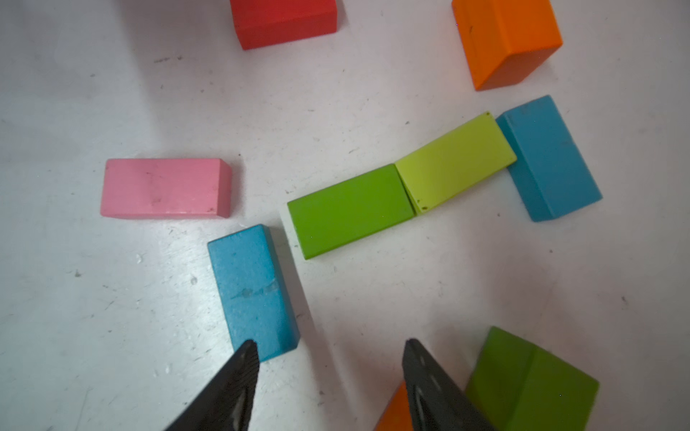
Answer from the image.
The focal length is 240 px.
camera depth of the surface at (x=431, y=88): 5.8 inches
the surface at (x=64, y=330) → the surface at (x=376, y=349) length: 6.5 inches
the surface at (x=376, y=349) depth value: 5.0 inches
